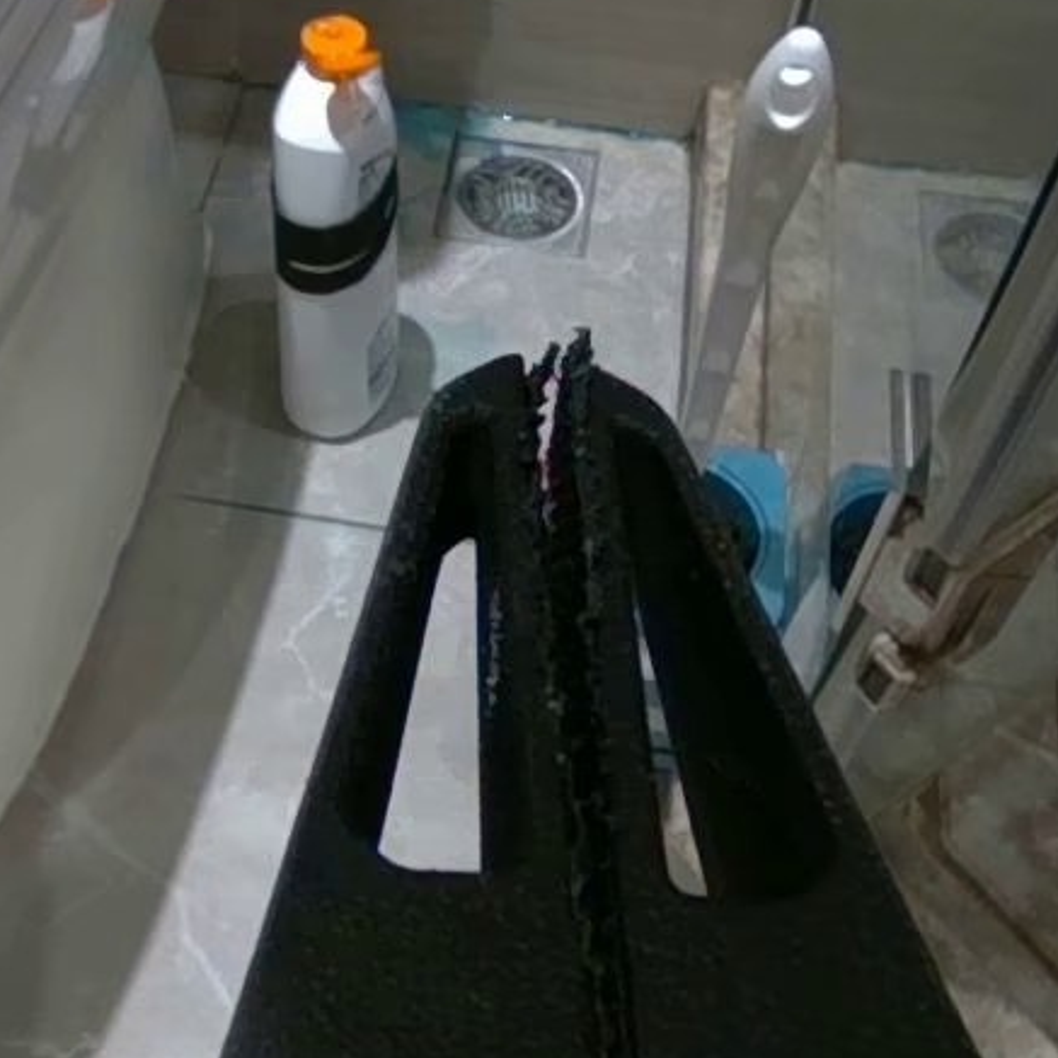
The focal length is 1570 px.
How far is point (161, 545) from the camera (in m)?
0.838
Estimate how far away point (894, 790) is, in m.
0.717
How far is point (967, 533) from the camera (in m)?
0.451
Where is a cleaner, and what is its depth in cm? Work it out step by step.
Location: (330, 119)
Edge pixels: (274, 226), (395, 226)
Size in pixels = 395 - 274 = 121 px
Physical size ≈ 6.0 cm
Depth = focal length × physical size / size in pixels = 1570 × 6.0 / 121 = 77.9 cm
